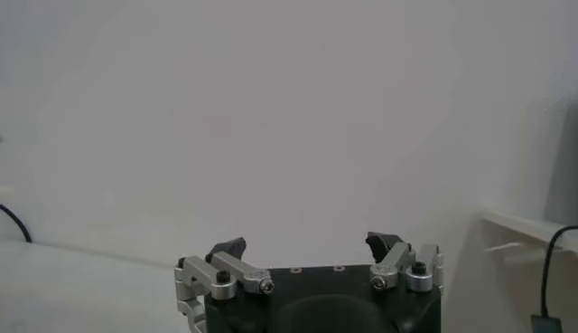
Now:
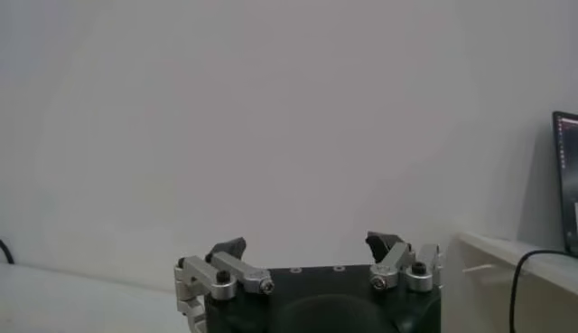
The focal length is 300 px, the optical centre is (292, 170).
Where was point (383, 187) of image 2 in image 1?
[403, 164]
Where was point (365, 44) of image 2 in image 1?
[385, 12]
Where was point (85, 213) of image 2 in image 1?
[98, 191]
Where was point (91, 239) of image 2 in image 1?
[105, 218]
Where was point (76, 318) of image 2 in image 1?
[93, 295]
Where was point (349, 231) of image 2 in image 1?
[367, 209]
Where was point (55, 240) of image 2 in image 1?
[69, 219]
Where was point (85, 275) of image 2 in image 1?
[100, 254]
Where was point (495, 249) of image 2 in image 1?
[523, 226]
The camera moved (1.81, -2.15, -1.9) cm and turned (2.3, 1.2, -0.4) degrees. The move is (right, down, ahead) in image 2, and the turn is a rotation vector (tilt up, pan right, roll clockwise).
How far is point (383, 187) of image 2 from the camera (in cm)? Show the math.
In image 1: (403, 164)
Lens distortion: small
Without the rotation = (403, 164) rotated by (-2.3, -1.2, 0.4) degrees = (396, 177)
Parallax in x = 396 - 383 = 13 px
Pixels from centre = 396 - 292 = 104 px
Depth = (focal length * move right - pixels from centre * move ahead) / parallax = (300 * 1.81 - 104 * (-1.9)) / 13 = (543 - (-197.6)) / 13 = 740.6 / 13 = 57.0 cm
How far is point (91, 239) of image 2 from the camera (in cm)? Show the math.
In image 1: (105, 218)
Lens distortion: small
Without the rotation = (105, 218) rotated by (-2.3, -1.2, 0.4) degrees = (94, 230)
Parallax in y = 230 - 239 = -9 px, too small to triangulate
Depth ~ 56.8 cm
